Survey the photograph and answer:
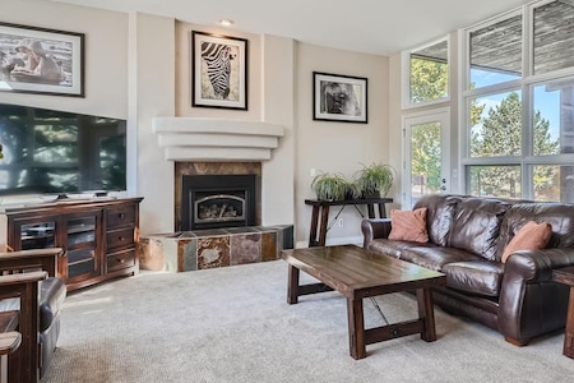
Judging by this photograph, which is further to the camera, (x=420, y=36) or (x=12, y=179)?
(x=420, y=36)

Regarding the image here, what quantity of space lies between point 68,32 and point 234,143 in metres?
2.14

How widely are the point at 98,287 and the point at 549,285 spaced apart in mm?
3858

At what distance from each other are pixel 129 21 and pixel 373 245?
3790 mm

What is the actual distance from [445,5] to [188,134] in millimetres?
3343

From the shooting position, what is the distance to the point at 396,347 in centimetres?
247

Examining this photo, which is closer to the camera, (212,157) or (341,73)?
(212,157)

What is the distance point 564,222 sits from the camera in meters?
2.72

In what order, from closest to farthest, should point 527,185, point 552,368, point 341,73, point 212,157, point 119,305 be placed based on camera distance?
point 552,368, point 119,305, point 527,185, point 212,157, point 341,73

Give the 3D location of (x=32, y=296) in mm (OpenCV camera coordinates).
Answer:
(-1183, 487, 1993)

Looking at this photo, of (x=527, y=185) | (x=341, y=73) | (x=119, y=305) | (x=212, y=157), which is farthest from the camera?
(x=341, y=73)

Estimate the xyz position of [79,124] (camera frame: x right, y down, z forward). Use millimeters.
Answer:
(-2048, -680, 4098)

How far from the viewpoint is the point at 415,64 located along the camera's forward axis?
19.2 ft

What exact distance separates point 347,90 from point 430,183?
1911mm

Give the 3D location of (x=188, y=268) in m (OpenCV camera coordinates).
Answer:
(-1.08, 0.85, 4.56)

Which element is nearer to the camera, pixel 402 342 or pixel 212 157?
pixel 402 342

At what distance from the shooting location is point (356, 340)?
2.35 metres

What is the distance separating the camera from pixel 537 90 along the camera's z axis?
161 inches

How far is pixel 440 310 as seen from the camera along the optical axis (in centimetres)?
308

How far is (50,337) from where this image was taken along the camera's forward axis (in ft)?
7.82

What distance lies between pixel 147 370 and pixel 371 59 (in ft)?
17.7

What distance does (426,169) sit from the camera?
5.63m

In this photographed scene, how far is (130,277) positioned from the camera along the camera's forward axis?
439 centimetres
